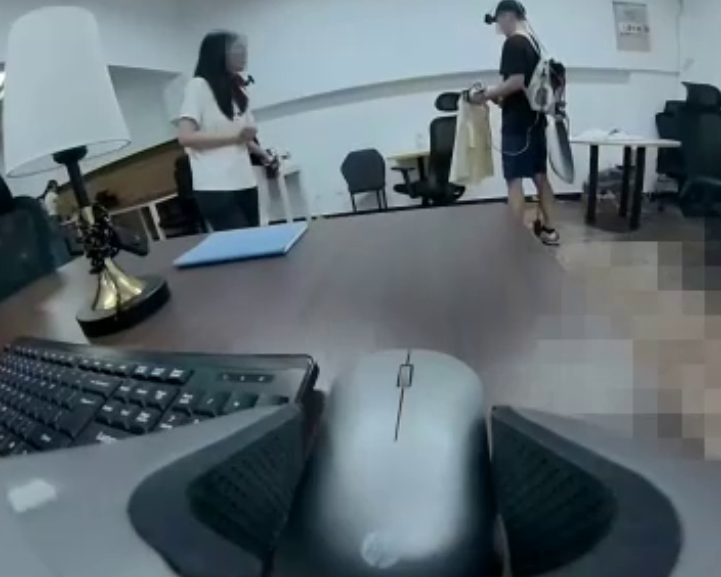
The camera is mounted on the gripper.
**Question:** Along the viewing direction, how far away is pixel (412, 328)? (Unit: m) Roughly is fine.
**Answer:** It's about 0.27 metres away.

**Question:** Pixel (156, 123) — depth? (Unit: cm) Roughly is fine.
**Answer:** The camera is 352 centimetres from pixel (156, 123).

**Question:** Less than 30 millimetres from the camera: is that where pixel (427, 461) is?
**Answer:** No

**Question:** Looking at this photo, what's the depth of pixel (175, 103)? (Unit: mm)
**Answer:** Roughly 3207 millimetres.

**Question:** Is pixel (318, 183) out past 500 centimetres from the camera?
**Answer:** No

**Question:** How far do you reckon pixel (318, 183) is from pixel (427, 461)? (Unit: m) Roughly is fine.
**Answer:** The distance is about 3.97 metres.

